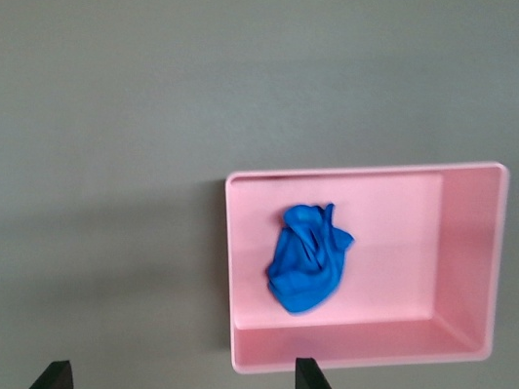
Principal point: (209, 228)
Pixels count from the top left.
Hey, could you tell me where the wad sits relative to the gripper camera? Give me x, y, z in mm, with the axes defined as x right, y down, z forward.
Answer: (130, 39, 494)
